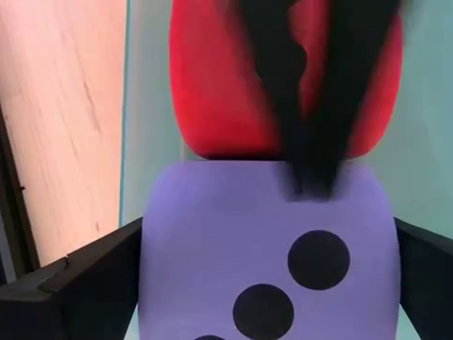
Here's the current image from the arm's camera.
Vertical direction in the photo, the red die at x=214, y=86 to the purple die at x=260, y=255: down.
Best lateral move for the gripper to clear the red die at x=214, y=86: right.
